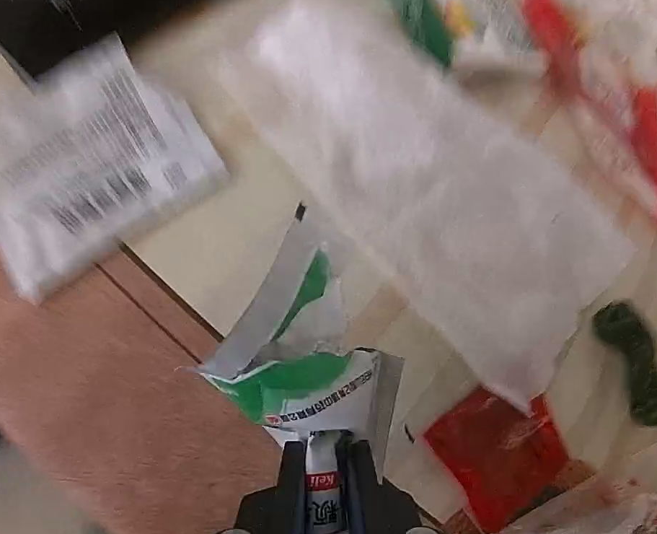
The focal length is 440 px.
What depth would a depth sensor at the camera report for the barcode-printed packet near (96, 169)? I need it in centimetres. about 17 cm
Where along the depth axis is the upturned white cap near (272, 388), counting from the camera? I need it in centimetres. I can't answer that: there isn't an upturned white cap in the photo.
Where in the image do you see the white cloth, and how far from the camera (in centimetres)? (435, 173), 22 cm
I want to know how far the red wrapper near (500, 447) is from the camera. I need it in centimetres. about 21 cm
